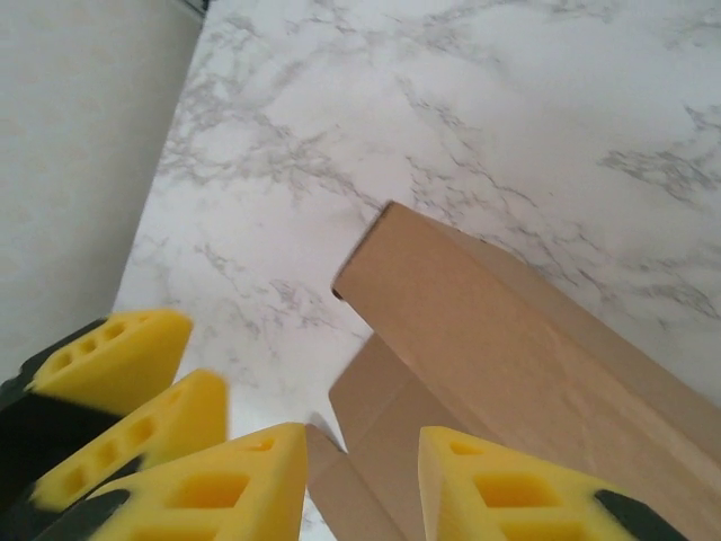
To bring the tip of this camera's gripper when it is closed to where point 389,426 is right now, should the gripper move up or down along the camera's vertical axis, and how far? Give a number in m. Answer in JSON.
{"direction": "down", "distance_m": 0.085}

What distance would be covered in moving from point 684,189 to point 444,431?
0.902ft

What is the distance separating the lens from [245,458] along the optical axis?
0.073 meters

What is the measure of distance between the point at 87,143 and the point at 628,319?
66.0 cm

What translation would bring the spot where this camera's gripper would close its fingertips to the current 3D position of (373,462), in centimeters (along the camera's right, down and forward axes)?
(1.0, 11.4, 25.9)

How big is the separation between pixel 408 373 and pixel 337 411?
0.076 metres

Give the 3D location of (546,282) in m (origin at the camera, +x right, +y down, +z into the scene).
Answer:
(0.126, 0.005, 0.299)

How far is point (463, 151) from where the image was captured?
0.360 m

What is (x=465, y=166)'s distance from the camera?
356mm

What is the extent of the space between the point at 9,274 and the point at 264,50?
1.405 ft

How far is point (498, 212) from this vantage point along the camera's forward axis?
335 mm

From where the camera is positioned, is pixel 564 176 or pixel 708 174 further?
pixel 564 176

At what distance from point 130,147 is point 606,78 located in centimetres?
61.0

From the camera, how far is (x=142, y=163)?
0.661 meters

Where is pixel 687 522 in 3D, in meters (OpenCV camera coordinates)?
(0.092, 0.070, 0.124)

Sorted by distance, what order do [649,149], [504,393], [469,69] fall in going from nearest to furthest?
[504,393]
[649,149]
[469,69]

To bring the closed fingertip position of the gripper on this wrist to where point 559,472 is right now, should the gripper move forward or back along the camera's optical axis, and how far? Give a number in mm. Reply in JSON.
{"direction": "back", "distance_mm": 25}

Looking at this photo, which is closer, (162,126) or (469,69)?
(469,69)

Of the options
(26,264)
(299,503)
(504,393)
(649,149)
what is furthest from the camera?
(26,264)

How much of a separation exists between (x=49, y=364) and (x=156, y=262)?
0.416 meters

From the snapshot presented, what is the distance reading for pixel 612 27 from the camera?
12.26 inches

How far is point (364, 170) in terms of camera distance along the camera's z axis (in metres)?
0.413

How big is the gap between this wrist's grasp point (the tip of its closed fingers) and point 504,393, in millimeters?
79

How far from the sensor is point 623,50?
11.99 inches

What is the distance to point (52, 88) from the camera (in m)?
0.552

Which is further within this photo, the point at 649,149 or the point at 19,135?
the point at 19,135

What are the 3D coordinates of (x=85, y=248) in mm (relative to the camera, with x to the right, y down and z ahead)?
(-390, -36, 623)
